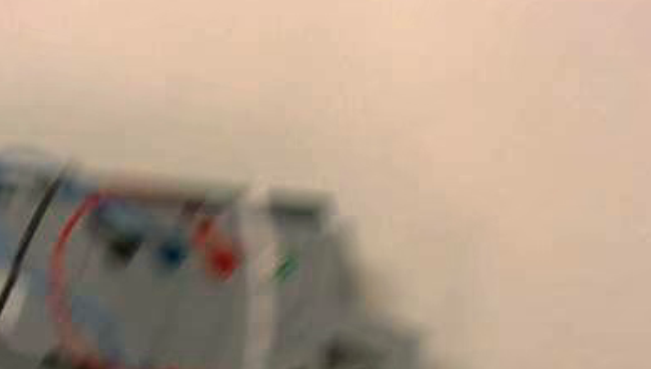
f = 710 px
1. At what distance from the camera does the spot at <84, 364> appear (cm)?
28.4
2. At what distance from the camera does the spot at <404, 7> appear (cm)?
45.8
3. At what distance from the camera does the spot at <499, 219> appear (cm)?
38.3
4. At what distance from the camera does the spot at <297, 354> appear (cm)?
27.4
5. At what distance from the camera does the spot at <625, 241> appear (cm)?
36.9
